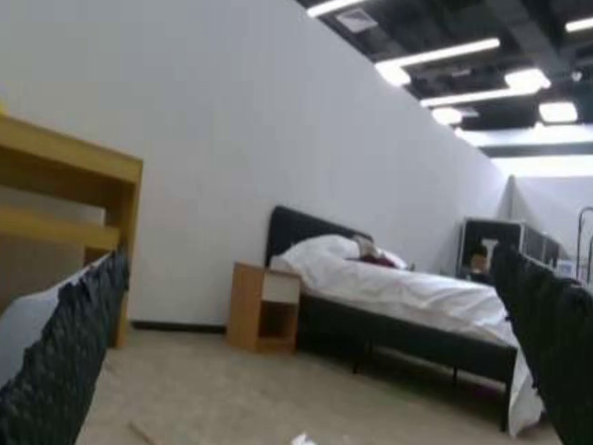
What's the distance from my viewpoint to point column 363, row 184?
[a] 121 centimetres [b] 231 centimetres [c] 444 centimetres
c
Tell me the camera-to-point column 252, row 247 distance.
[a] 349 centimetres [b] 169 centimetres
a
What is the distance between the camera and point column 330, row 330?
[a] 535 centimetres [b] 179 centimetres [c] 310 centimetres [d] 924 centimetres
c
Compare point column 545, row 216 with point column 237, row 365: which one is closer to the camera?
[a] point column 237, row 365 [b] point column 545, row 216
a
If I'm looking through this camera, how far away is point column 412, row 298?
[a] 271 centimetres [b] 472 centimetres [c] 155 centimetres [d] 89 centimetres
a
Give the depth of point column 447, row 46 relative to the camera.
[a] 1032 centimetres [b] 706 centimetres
b
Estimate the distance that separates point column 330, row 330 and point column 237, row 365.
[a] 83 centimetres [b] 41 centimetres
a
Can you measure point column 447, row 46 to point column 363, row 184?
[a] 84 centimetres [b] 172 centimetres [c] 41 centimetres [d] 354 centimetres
d
